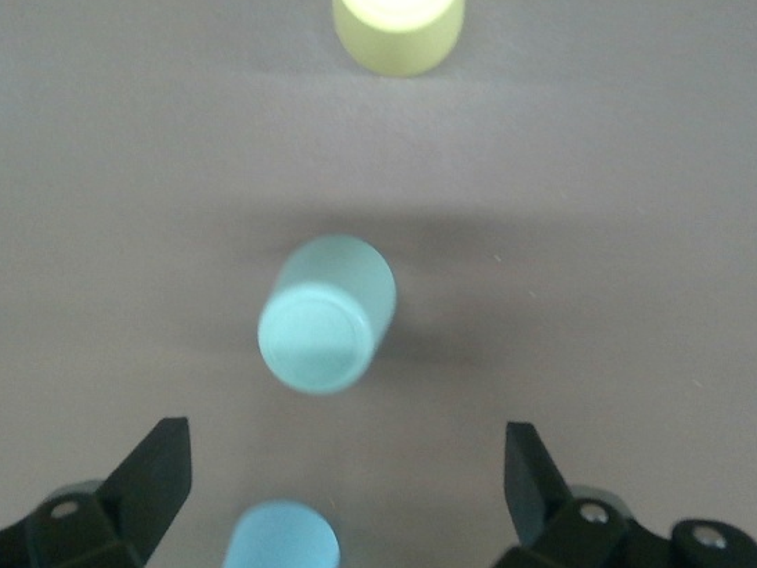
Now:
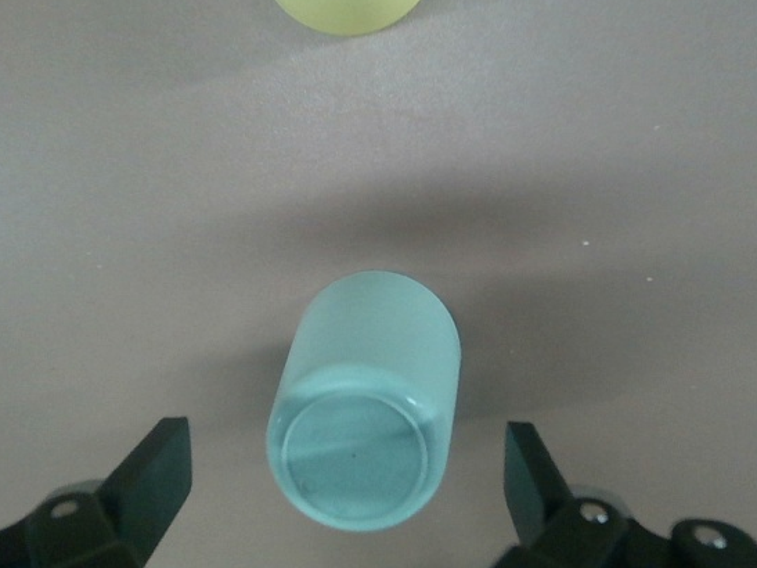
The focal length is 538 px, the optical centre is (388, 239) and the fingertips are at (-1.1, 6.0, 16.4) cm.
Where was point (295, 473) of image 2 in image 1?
[274, 343]
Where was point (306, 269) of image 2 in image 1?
[299, 230]
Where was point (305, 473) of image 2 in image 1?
[281, 344]
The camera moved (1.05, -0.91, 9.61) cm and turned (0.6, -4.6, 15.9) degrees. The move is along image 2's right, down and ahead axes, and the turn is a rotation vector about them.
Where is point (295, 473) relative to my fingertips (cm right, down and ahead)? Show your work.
Same point in image 1: (274, 343)
Lens distortion: small
With the camera's turn undone = (274, 343) rotated by (-0.6, 4.6, -15.9) degrees = (351, 369)
Disparity in y = 369 − 473 = -104 px
Pixels from centre = 369 − 239 = 130 px
Depth = (focal length × move down − pixels from centre × move ahead) / disparity = (538 × (-0.91) − 130 × 9.61) / (-104) = (-489.58 − 1249.3) / (-104) = -1738.88 / (-104) = 16.7 cm
Right of the camera = (x − centre x) × depth / focal length = (295 − 388) × 16.7 / 538 = -2.9 cm
Down from the camera = (y − centre y) × depth / focal length = (473 − 239) × 16.7 / 538 = 7.3 cm
Offset = (right, down, depth) − fingertips = (-2.9, 7.3, 16.7) − (-1.1, 6.0, 16.4) = (-1.8, 1.3, 0.3) cm
Between the fingers? maybe
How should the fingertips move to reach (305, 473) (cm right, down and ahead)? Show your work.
Same point in image 1: (281, 344)
Lens distortion: small
With the camera's turn undone = (281, 344) rotated by (-0.6, 4.6, -15.9) degrees = (358, 368)
Disparity in y = 368 − 473 = -105 px
Pixels from centre = 368 − 239 = 129 px
Depth = (focal length × move down − pixels from centre × move ahead) / disparity = (538 × (-0.91) − 129 × 9.61) / (-105) = (-489.58 − 1239.69) / (-105) = -1729.27 / (-105) = 16.5 cm
Right of the camera = (x − centre x) × depth / focal length = (305 − 388) × 16.5 / 538 = -2.5 cm
Down from the camera = (y − centre y) × depth / focal length = (473 − 239) × 16.5 / 538 = 7.2 cm
Offset = (right, down, depth) − fingertips = (-2.5, 7.2, 16.5) − (-1.1, 6.0, 16.4) = (-1.4, 1.2, 0.1) cm
Between the fingers? maybe
